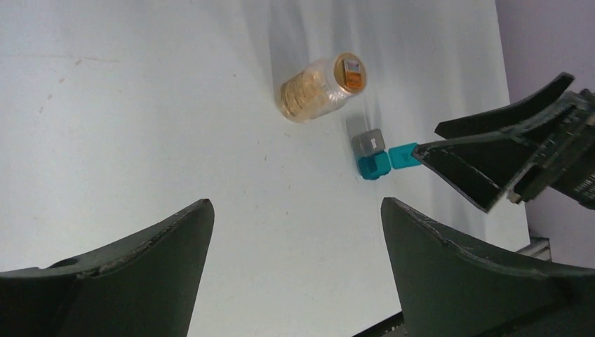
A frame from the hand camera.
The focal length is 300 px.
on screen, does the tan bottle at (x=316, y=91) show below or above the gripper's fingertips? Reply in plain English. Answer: In the image, the tan bottle at (x=316, y=91) is above the gripper's fingertips.
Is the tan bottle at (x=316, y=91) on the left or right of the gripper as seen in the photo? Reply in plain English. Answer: In this image, the tan bottle at (x=316, y=91) sits on the gripper's right.
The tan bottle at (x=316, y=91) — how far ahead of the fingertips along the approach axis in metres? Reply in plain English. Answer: Along the tool axis, the tan bottle at (x=316, y=91) sits beyond the tool tip by 0.149m.
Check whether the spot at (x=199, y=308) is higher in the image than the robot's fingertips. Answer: No.
